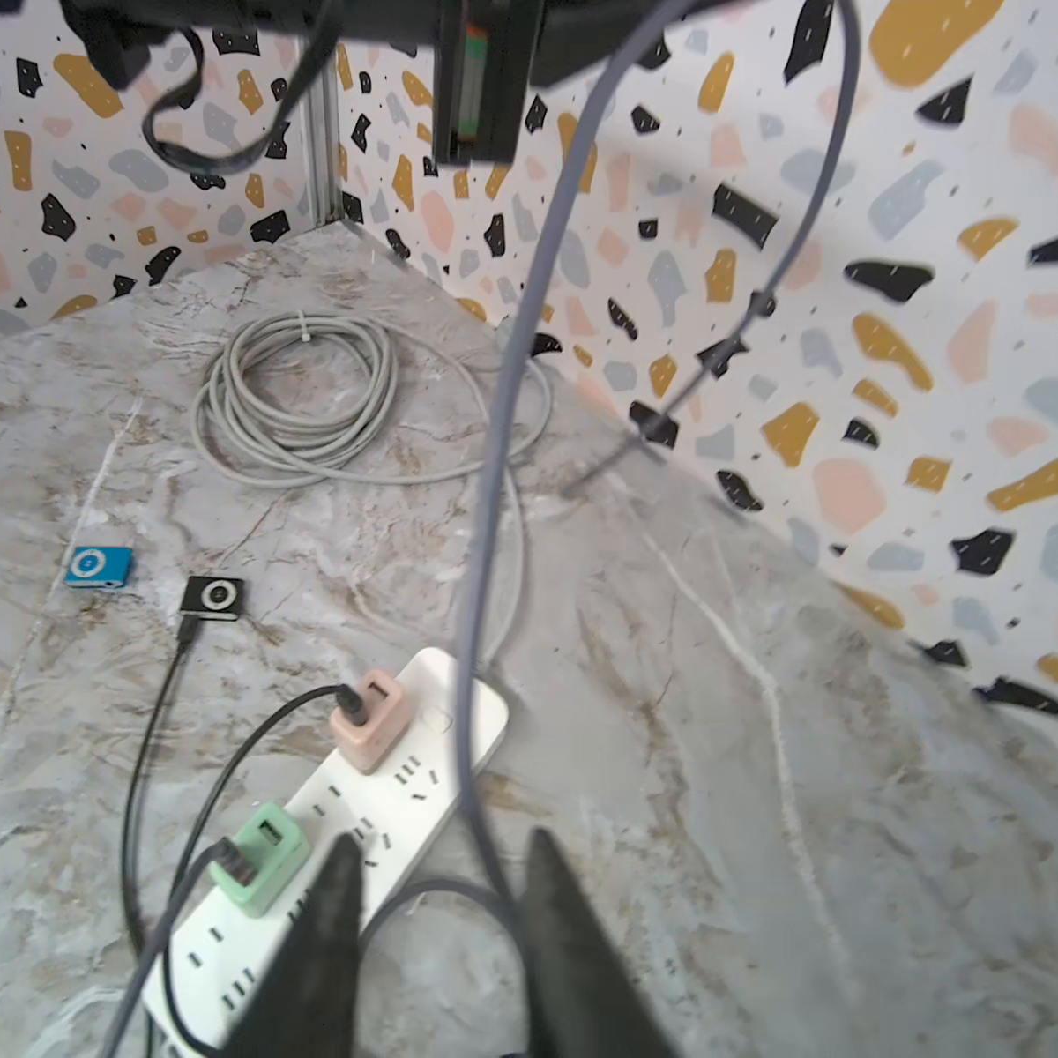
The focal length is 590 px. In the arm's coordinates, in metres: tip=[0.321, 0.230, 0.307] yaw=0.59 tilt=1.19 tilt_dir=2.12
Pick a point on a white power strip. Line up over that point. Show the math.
White power strip: pixel (406, 778)
Going straight down, the gripper lands at: (384, 1021)
Offset right in the picture ≈ 0.003 m
Offset up in the picture ≈ 0.104 m
Picture right, in the arm's axes = (cos(yaw), sin(yaw)) = (cos(0.59), sin(0.59)) = (0.831, 0.556)
Picture up, in the arm's axes = (-sin(yaw), cos(yaw)) = (-0.556, 0.831)
Move = offset right × picture right + offset up × picture up = 0.003 × (0.831, 0.556) + 0.104 × (-0.556, 0.831) = (-0.055, 0.088) m
Goal = tip + move = (0.321, 0.230) + (-0.055, 0.088) = (0.266, 0.318) m
Length of the move = √((-0.055)² + 0.088²) = 0.104 m
Already lined up (within 0.02 m)? 0.104 ≥ 0.02, so no
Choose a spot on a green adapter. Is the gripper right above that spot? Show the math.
Green adapter: pixel (264, 858)
Going straight down, the gripper lands at: (384, 1021)
Offset right in the picture ≈ -0.064 m
Offset up in the picture ≈ 0.050 m
Picture right, in the arm's axes = (cos(yaw), sin(yaw)) = (cos(0.59), sin(0.59)) = (0.831, 0.556)
Picture up, in the arm's axes = (-sin(yaw), cos(yaw)) = (-0.556, 0.831)
Move = offset right × picture right + offset up × picture up = -0.064 × (0.831, 0.556) + 0.050 × (-0.556, 0.831) = (-0.081, 0.006) m
Goal = tip + move = (0.321, 0.230) + (-0.081, 0.006) = (0.240, 0.236) m
Length of the move = √((-0.081)² + 0.006²) = 0.081 m
Lined up (within 0.02 m)? 0.081 ≥ 0.02, so no
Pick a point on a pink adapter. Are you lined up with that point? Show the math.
Pink adapter: pixel (376, 719)
Going straight down, the gripper lands at: (384, 1021)
Offset right in the picture ≈ -0.018 m
Offset up in the picture ≈ 0.114 m
Picture right, in the arm's axes = (cos(yaw), sin(yaw)) = (cos(0.59), sin(0.59)) = (0.831, 0.556)
Picture up, in the arm's axes = (-sin(yaw), cos(yaw)) = (-0.556, 0.831)
Move = offset right × picture right + offset up × picture up = -0.018 × (0.831, 0.556) + 0.114 × (-0.556, 0.831) = (-0.078, 0.085) m
Goal = tip + move = (0.321, 0.230) + (-0.078, 0.085) = (0.243, 0.315) m
Length of the move = √((-0.078)² + 0.085²) = 0.115 m
Lined up (within 0.02 m)? 0.115 ≥ 0.02, so no
